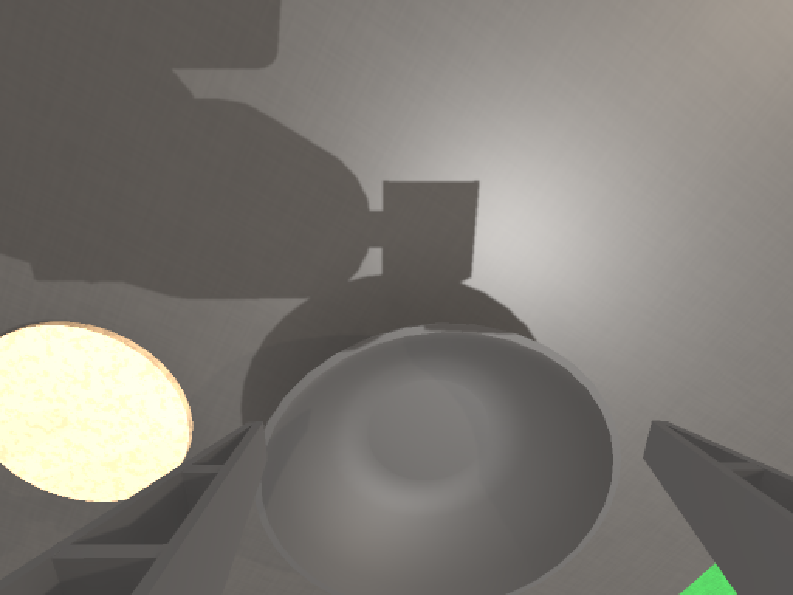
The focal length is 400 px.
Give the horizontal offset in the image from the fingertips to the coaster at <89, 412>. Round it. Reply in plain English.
I'd say 6 inches left.
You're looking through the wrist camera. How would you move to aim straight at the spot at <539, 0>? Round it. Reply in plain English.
Go 1 inch right and 4 inches up.
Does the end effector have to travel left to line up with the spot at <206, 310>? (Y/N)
Y
